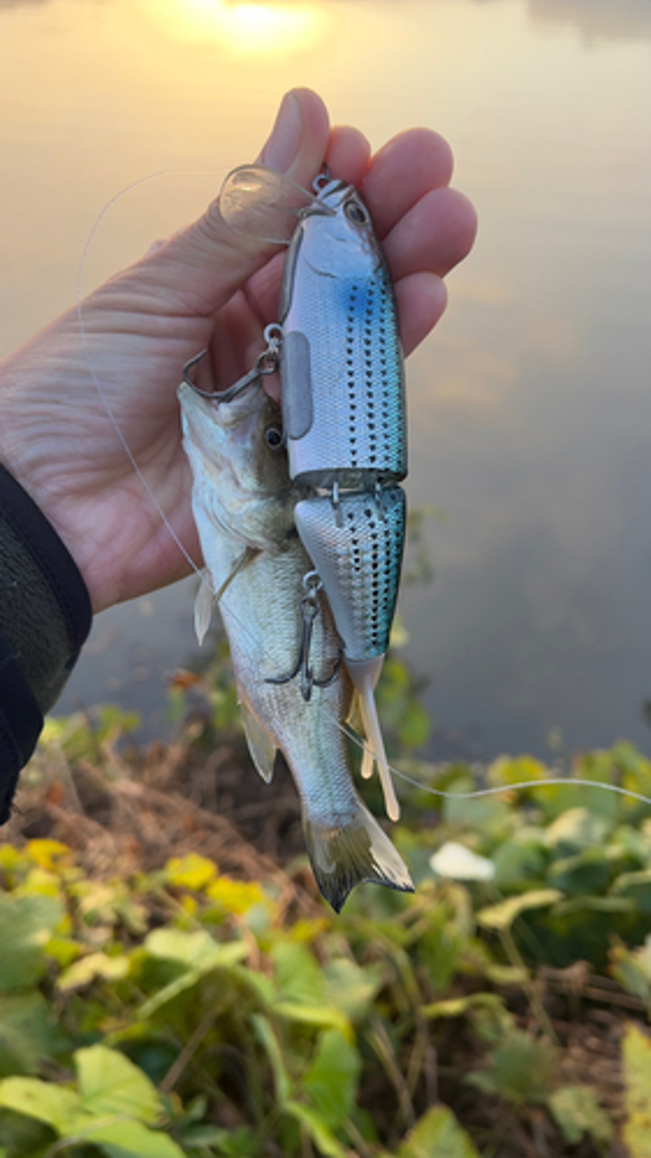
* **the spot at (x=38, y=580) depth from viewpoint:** 31.3 centimetres
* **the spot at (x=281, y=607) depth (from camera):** 28.9 centimetres
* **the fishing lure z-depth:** 27.7 centimetres
